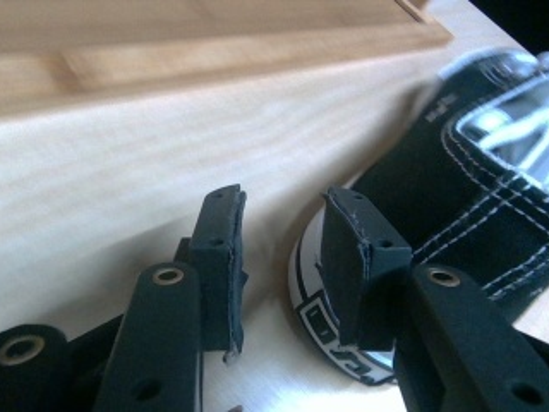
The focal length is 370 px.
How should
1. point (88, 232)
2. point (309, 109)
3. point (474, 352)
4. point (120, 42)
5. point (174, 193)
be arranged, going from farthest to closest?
point (309, 109)
point (120, 42)
point (174, 193)
point (88, 232)
point (474, 352)

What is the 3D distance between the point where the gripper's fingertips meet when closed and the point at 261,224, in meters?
0.032

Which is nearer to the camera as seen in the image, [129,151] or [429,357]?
[429,357]

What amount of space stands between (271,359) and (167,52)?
133 millimetres

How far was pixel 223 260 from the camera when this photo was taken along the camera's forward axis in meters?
0.074

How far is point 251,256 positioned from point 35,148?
0.276 ft

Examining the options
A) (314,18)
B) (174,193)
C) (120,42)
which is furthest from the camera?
(314,18)

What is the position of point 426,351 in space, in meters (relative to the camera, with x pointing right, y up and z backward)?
(0.027, -0.026, -0.068)

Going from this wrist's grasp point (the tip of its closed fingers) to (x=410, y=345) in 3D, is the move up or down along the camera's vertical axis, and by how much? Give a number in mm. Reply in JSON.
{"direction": "down", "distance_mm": 20}

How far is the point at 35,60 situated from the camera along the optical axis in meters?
0.130

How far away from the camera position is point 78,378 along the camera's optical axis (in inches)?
2.29

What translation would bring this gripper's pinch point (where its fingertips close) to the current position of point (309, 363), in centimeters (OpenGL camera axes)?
(0.9, -4.4, -0.8)

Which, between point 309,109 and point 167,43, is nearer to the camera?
point 167,43

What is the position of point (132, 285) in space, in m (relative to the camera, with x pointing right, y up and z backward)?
(-0.043, -0.024, -0.111)

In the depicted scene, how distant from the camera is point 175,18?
0.619ft

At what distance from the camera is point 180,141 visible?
0.150 metres

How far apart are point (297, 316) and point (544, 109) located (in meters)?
0.158

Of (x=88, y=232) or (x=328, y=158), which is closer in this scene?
(x=88, y=232)

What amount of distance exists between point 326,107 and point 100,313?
15.3cm

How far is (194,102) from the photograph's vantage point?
165 millimetres

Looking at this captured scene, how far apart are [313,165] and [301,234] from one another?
42mm

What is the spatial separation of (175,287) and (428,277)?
0.155 ft

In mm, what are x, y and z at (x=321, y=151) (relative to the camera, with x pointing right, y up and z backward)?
(22, 26, -182)

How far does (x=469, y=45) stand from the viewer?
34.9 cm

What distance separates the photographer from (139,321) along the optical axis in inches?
2.31

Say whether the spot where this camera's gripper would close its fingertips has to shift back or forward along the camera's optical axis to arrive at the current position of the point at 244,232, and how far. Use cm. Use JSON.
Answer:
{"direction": "forward", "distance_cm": 2.5}

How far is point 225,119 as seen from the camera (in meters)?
0.167
